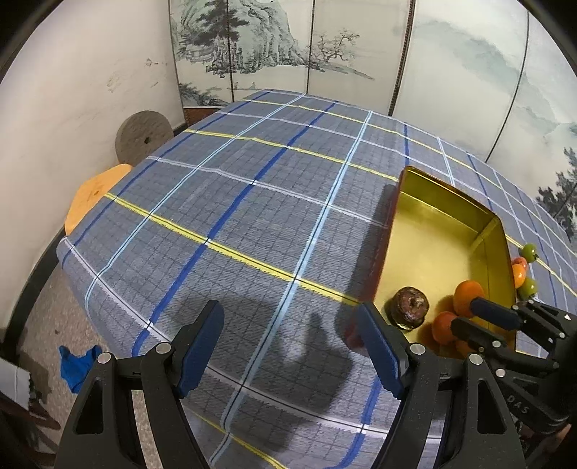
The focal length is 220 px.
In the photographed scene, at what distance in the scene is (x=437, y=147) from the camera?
42.5 centimetres

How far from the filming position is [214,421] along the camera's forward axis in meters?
0.127

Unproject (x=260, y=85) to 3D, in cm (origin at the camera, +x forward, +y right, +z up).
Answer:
(105.0, -17.0, 93.1)

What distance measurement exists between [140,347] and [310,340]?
0.516ft

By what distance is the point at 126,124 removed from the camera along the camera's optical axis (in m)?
0.974

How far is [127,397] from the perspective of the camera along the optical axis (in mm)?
53

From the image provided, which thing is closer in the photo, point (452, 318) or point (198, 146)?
point (452, 318)

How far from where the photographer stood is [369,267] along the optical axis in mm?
219

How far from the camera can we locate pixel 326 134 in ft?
1.284

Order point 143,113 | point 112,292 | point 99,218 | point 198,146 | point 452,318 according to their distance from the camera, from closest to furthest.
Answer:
point 452,318
point 112,292
point 99,218
point 198,146
point 143,113

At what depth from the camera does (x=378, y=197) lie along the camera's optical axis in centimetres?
28.6

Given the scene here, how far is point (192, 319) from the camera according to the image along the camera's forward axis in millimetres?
178

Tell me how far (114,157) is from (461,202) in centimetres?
170.2

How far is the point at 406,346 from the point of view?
0.073 meters

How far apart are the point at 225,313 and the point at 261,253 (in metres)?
0.072

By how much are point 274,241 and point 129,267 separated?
0.561 ft

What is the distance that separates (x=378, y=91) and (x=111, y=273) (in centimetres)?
104.1

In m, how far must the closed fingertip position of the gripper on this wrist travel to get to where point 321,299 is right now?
0.075

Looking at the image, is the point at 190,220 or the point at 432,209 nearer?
the point at 190,220

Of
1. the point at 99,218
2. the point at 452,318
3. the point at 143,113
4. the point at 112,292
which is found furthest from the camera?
the point at 143,113

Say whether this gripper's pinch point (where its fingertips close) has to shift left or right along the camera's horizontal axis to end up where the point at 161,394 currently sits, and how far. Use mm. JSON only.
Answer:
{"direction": "left", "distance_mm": 39}

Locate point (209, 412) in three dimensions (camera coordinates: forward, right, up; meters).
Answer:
(0.131, -0.064, -0.135)

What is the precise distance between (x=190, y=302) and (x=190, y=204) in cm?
13.4

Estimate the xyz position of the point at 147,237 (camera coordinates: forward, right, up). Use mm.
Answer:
(229, -172, 8)

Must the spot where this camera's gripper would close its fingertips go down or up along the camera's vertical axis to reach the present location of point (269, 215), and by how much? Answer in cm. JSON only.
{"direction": "up", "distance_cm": 6.7}

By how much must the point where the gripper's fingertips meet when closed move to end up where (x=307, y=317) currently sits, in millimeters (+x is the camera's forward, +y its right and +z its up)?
(57, 17, -30)

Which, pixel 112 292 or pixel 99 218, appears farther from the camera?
pixel 99 218
